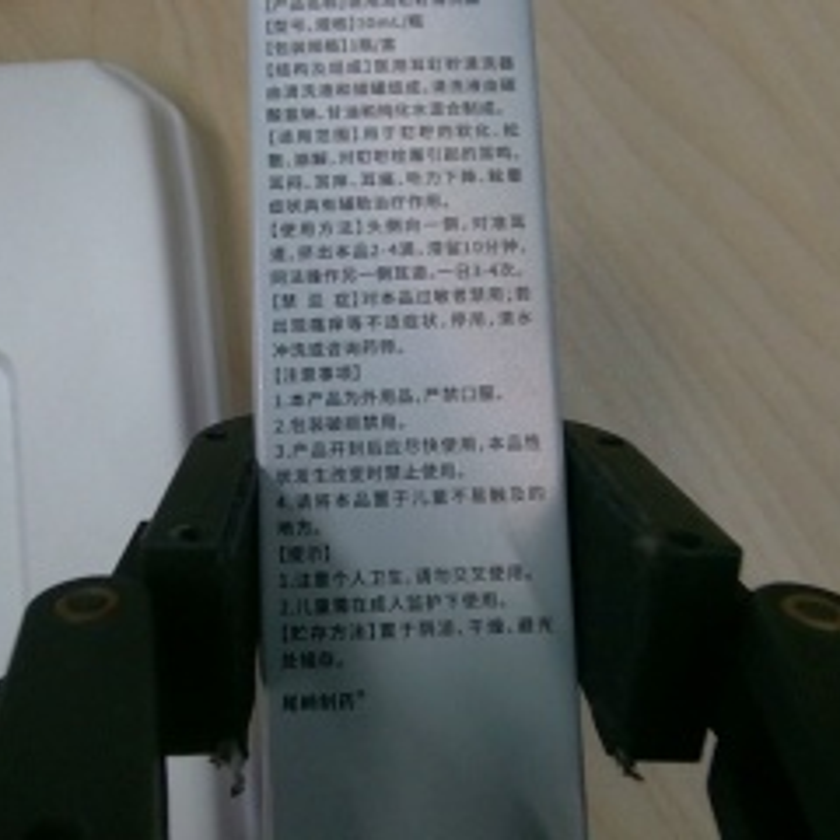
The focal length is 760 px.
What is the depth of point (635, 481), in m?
0.080
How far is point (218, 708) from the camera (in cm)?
7.5
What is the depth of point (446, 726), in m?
0.080
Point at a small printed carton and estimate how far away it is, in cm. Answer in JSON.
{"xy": [400, 435], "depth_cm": 8.5}
